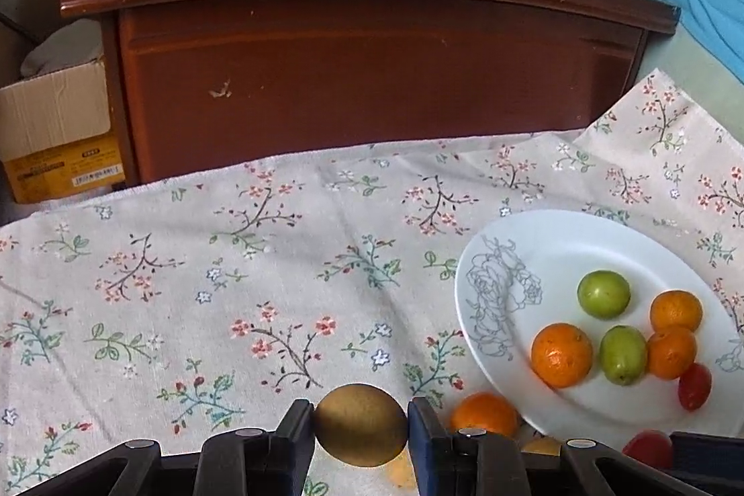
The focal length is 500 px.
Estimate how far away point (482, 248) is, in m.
0.307
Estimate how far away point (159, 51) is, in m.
0.267
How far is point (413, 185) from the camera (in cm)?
35.1
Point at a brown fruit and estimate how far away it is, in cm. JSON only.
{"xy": [360, 423], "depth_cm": 14.4}
